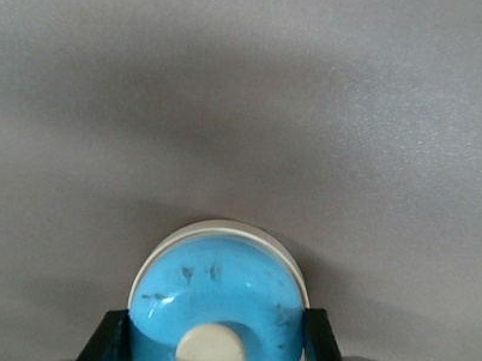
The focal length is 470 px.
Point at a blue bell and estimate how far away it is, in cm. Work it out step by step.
Pixel: (215, 334)
Edges: (131, 320), (301, 320)
Span in the image = 301 - 131 = 170 px
Physical span ~ 5.1 cm
Depth = focal length * physical span / span in the image = 470 * 5.1 / 170 = 14.1 cm
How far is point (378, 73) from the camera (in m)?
0.158
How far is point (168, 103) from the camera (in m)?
0.164
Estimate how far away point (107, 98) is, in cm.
16.5
